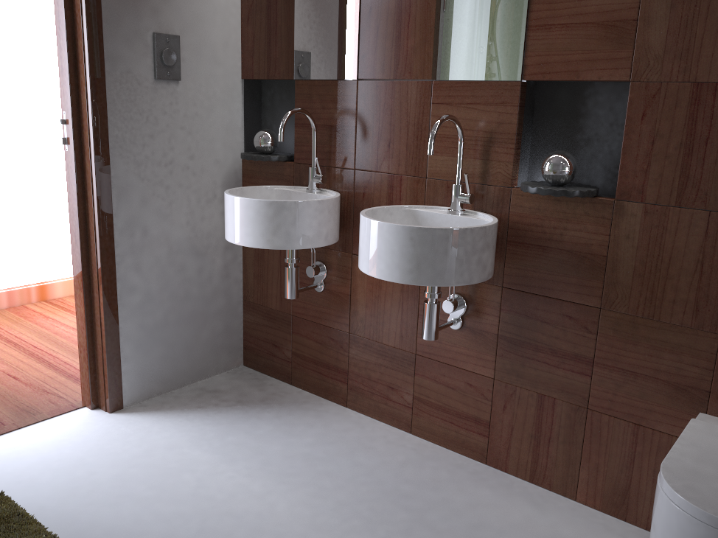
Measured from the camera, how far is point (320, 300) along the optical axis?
103 inches

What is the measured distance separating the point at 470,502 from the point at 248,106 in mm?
1787

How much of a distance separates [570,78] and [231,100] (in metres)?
1.42

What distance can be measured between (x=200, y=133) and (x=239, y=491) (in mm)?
1379

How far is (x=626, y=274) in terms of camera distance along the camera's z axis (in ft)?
6.01

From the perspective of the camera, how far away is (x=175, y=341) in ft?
8.85

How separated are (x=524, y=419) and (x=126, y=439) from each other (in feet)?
4.54

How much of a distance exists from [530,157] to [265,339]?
55.9 inches

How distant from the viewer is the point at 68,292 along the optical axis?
3944mm

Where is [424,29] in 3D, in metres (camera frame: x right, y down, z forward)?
(0.21, -0.78, 2.12)

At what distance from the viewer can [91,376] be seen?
8.24 ft

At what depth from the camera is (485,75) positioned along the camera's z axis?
2.00m

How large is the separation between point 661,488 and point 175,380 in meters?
1.94

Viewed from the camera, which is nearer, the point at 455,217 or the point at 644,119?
the point at 644,119

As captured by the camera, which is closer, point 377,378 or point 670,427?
point 670,427

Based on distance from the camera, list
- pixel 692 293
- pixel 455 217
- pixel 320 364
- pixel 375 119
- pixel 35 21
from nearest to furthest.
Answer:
pixel 692 293 → pixel 455 217 → pixel 375 119 → pixel 320 364 → pixel 35 21

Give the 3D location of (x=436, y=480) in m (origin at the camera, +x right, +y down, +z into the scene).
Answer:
(0.26, 0.69, 2.14)

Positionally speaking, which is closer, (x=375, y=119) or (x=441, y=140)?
(x=441, y=140)

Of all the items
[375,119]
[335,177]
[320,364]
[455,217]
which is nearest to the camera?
[455,217]

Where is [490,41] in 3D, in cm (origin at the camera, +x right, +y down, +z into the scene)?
(40, -69, 197)

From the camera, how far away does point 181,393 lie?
271cm

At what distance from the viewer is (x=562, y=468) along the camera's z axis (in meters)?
2.06

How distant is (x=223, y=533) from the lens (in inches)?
72.6
